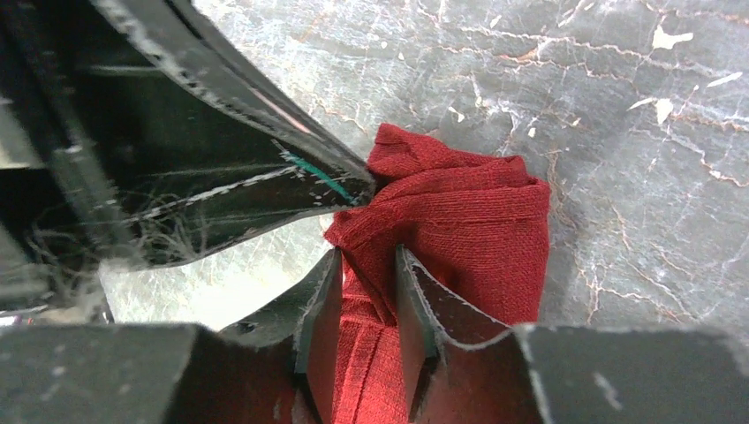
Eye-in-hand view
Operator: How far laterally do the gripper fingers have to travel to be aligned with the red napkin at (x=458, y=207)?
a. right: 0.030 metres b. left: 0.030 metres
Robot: a
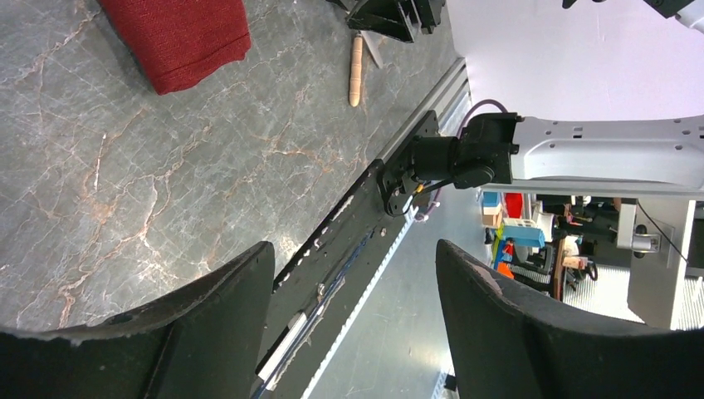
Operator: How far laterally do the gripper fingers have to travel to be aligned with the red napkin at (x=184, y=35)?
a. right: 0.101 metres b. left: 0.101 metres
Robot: b
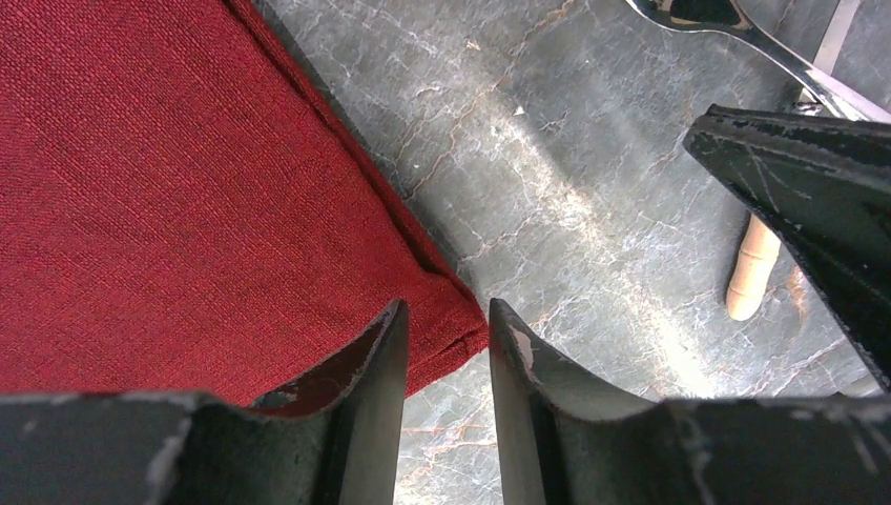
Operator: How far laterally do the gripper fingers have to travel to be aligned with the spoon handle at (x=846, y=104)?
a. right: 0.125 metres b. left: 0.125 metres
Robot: a
